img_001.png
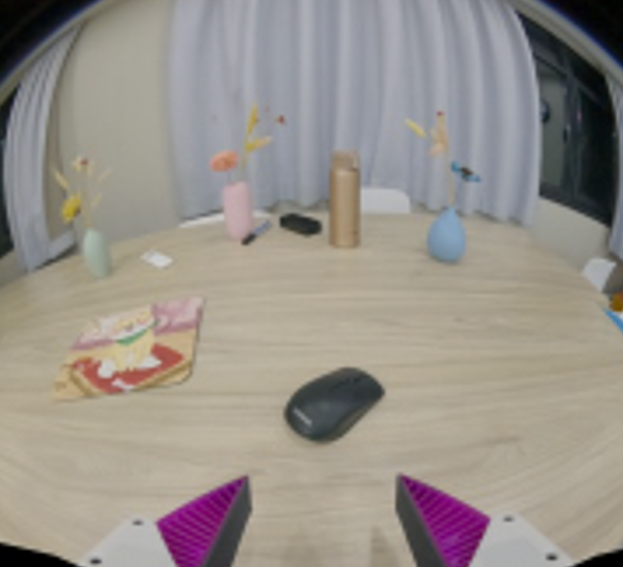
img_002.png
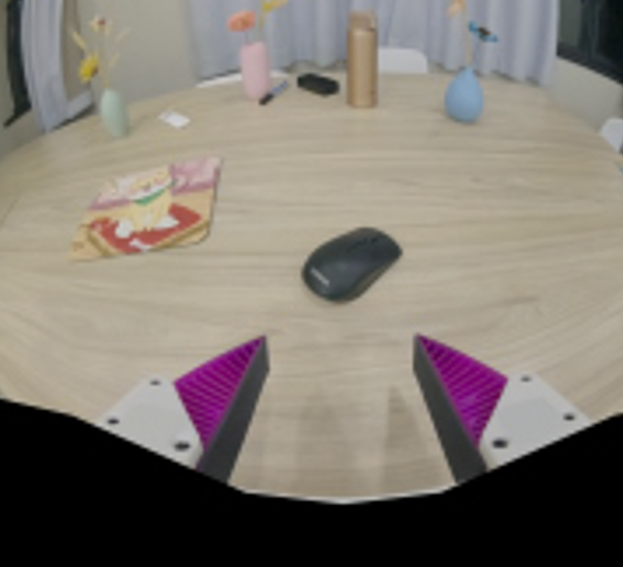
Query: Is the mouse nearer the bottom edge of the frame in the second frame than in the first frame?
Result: No
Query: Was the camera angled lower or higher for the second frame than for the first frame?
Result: Lower
